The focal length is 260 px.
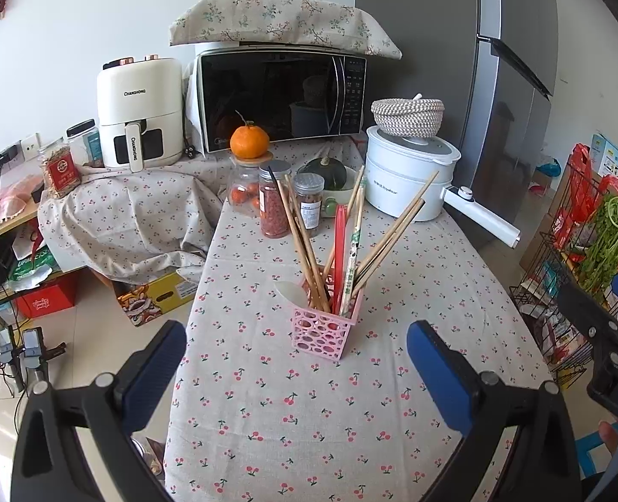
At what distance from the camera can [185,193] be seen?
23.04 inches

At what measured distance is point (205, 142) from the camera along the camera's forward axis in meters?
0.546

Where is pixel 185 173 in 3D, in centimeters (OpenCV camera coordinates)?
(-30.5, -19.3, 58.7)

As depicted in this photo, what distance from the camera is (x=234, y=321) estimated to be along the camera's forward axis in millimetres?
374

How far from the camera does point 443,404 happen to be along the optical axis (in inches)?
2.93

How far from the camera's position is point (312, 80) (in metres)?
0.567

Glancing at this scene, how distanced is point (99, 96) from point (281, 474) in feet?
2.624

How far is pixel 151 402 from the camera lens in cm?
6.8

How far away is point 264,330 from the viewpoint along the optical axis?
36.7 centimetres

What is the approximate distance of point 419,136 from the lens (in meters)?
0.508

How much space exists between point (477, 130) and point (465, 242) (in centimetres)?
31.1

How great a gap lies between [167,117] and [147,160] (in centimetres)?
11.8

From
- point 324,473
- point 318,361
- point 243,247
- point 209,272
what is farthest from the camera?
point 243,247

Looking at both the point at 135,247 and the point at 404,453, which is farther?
the point at 135,247

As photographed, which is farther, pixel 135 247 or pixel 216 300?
pixel 135 247

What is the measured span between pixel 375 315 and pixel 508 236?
0.336m

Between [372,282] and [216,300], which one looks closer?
[216,300]

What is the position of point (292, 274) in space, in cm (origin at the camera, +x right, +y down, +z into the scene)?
(-2.9, 4.0, 45.6)

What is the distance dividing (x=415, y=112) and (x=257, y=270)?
1.495 feet

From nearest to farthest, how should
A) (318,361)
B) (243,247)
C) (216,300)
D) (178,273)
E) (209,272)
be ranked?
(318,361), (216,300), (209,272), (243,247), (178,273)

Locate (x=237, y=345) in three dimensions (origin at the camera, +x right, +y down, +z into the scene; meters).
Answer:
(-0.098, 0.133, 0.343)

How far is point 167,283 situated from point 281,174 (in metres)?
0.478

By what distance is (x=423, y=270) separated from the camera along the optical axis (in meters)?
0.481
